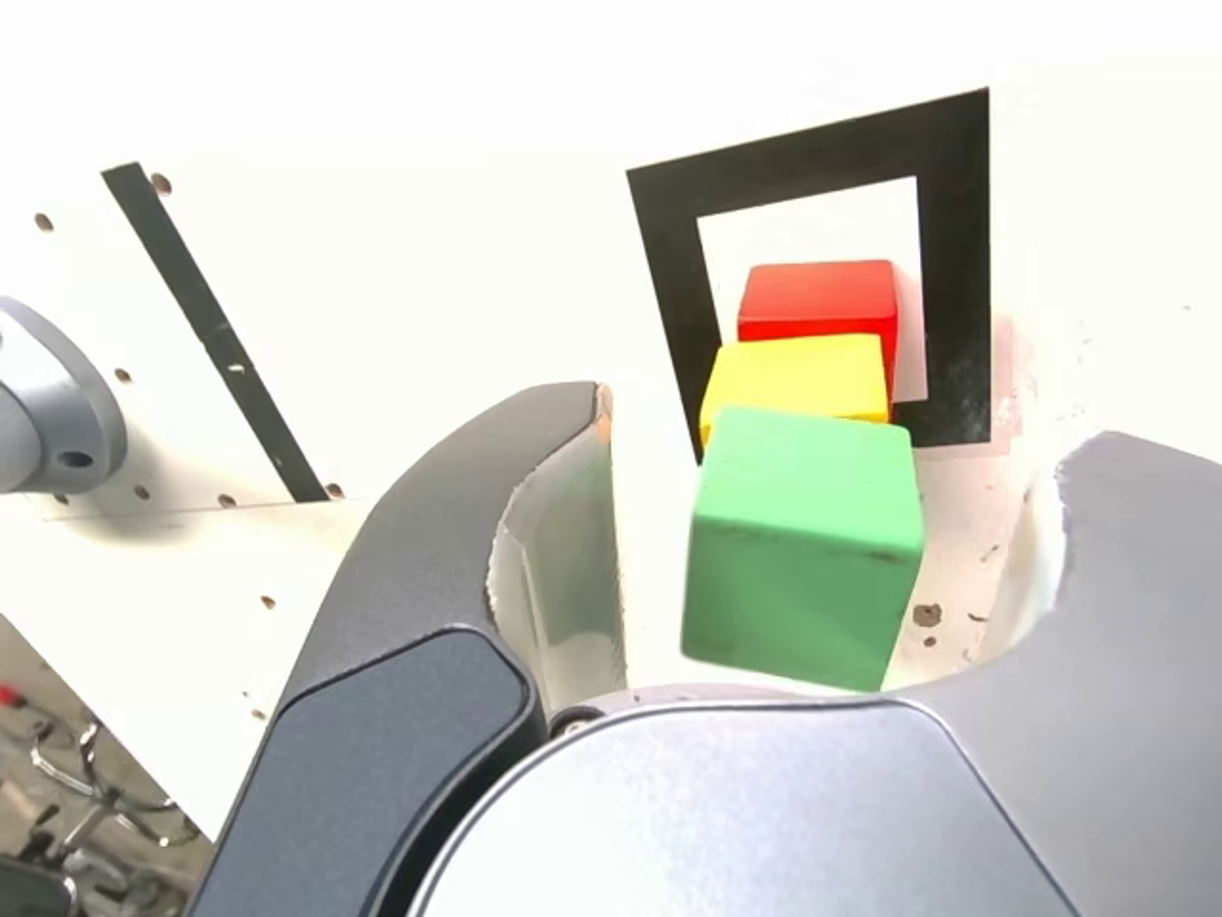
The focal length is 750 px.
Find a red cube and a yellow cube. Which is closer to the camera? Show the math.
Red cube: at (833, 297), depth ~ 19.9 cm
Yellow cube: at (829, 377), depth ~ 17.4 cm
Comparison: 17.4 < 19.9
Closer: yellow cube
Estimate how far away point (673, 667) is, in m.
0.338
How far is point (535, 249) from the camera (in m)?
0.242
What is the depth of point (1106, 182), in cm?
19.1
